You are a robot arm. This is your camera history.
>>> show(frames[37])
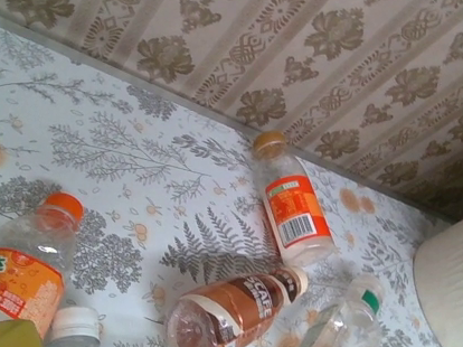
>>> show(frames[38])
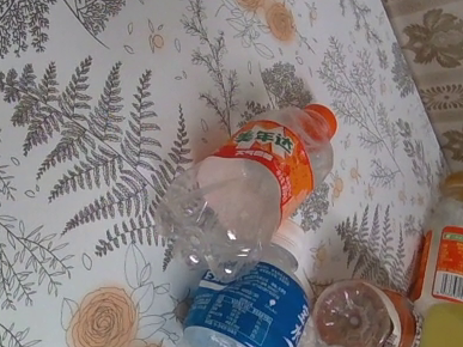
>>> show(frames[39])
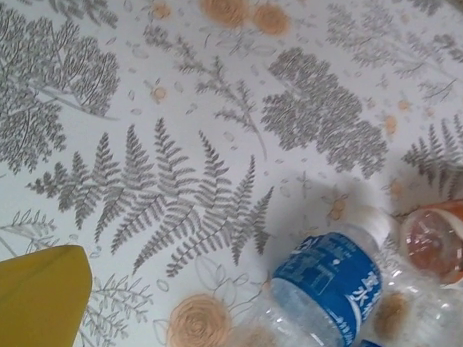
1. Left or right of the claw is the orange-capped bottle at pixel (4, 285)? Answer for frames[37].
Left.
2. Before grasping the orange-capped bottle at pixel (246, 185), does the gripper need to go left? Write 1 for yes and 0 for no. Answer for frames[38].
0
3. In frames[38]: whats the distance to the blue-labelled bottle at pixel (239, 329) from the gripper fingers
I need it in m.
0.150 m.
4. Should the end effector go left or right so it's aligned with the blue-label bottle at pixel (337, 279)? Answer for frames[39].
Right.
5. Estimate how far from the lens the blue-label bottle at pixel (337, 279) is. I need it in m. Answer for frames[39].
0.230 m.
